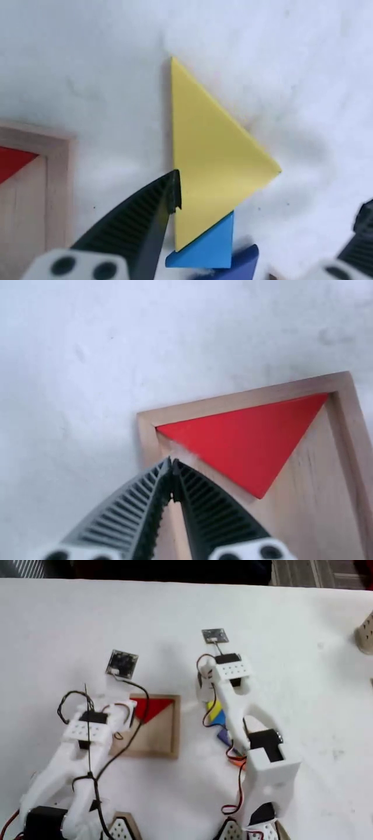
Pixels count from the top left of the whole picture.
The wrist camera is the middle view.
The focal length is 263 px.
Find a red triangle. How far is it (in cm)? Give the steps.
Position in the image: (244, 444)
Edges: (241, 409), (259, 498)
Apparent span = √((259 - 241)² + (498 - 409)²) = 91 px
Real span ≈ 5.0 cm
Distance = focal length × real span / apparent span = 263 × 5.0 / 91 = 14.5 cm
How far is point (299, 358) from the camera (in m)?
0.157
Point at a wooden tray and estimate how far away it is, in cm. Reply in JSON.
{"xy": [146, 438], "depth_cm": 15.0}
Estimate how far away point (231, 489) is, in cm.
14.9
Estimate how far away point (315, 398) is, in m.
0.146
